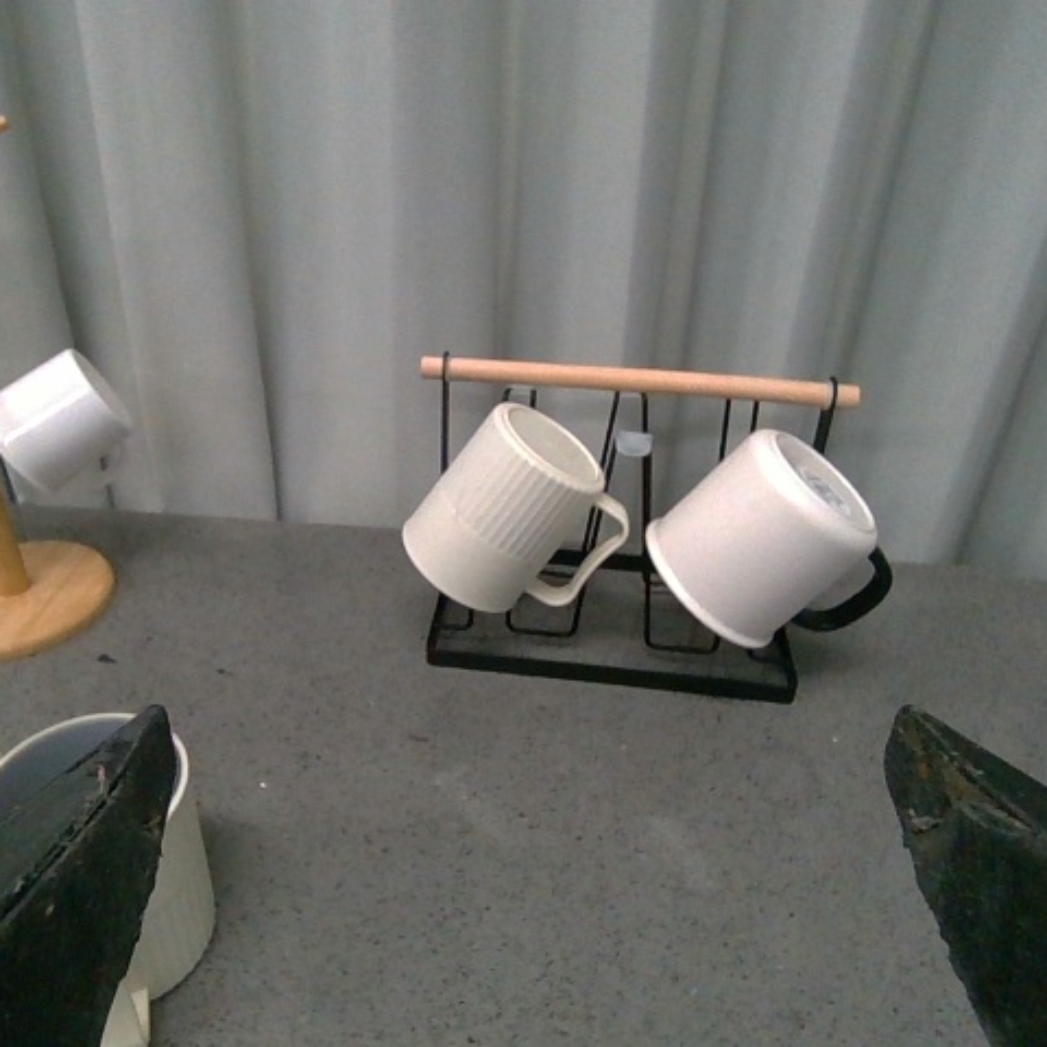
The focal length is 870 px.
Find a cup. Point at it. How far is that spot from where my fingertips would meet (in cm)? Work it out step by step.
Where the fingertips would meet: pixel (510, 729), depth: about 10.0 cm
Cup: pixel (524, 480), depth: about 45.5 cm
Ahead = object depth - fingertip depth = 45.5 - 10.0 = 35.5 cm
Right of the fingertips: about 3.5 cm
Down from the fingertips: about -5.0 cm
Total distance = sqrt(ahead^2 + right^2 + down^2) = sqrt(35.5^2 + 3.5^2 + (-5.0)^2) = 36.0 cm
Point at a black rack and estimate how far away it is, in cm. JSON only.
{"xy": [627, 631], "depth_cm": 56.6}
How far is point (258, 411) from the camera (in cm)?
64.9
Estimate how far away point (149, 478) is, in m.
0.688
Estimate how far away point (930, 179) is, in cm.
55.2
